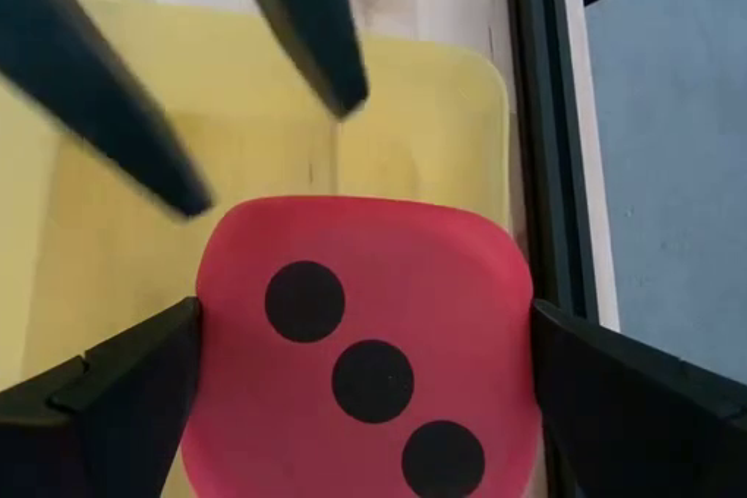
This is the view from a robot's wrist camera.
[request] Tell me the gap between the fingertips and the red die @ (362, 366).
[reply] Approx. 0.013 metres
